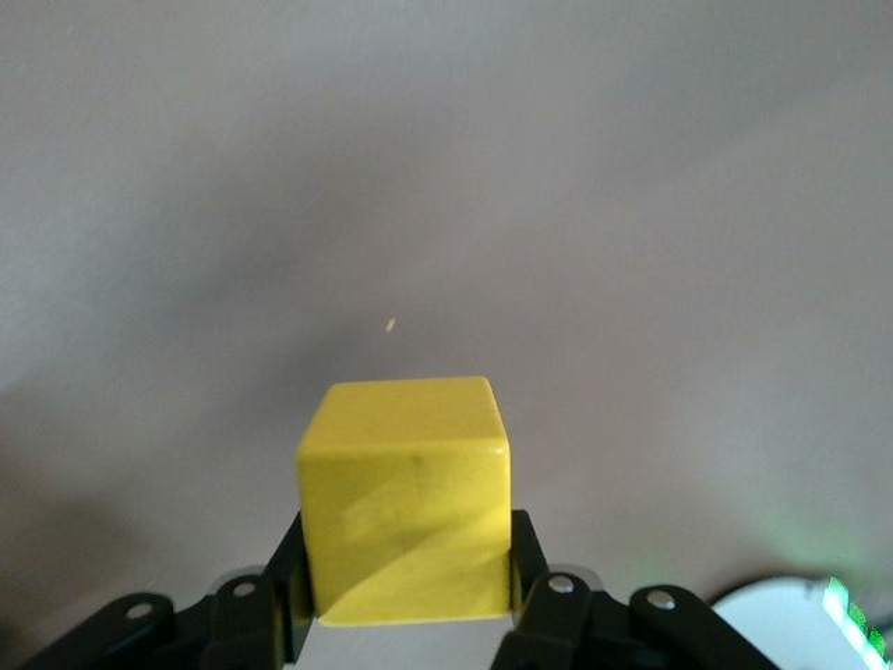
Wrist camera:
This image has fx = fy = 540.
Estimate the yellow block's real width, not how big it looks in the image.
a) 3.9 inches b) 1.9 inches c) 0.9 inches
b)

